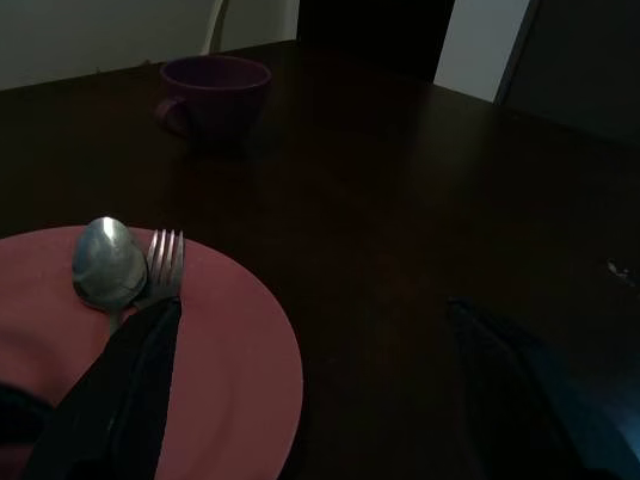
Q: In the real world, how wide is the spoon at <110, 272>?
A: Approximately 4 centimeters
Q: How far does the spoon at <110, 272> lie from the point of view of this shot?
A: Approximately 24 centimeters
